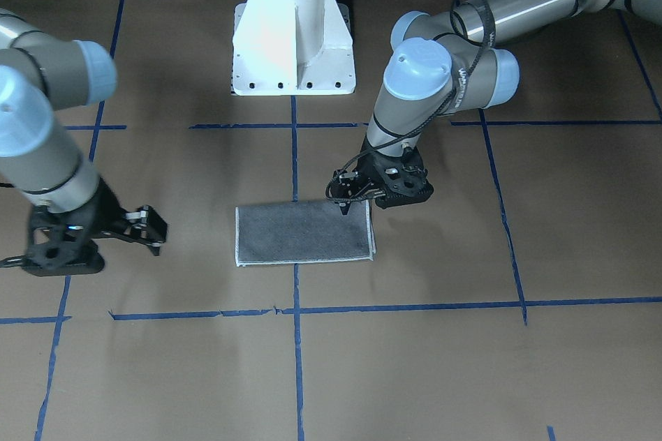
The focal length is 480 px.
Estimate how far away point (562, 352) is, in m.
0.821
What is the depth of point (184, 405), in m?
0.766
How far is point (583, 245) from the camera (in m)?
0.914
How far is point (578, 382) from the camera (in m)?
0.807
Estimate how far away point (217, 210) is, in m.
0.913
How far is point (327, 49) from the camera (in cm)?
106.3
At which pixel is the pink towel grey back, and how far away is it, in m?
(321, 231), 0.890 m
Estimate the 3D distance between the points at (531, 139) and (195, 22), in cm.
79.3
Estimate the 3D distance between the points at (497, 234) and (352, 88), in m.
0.432
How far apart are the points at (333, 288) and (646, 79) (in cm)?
87.8
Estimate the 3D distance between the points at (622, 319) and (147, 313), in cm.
82.7
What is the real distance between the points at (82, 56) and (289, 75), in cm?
49.4
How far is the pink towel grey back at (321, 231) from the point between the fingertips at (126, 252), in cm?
34.0
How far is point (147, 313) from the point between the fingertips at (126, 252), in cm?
15.5
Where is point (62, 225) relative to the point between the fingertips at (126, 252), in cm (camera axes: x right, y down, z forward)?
0.3, -2.9, -17.4
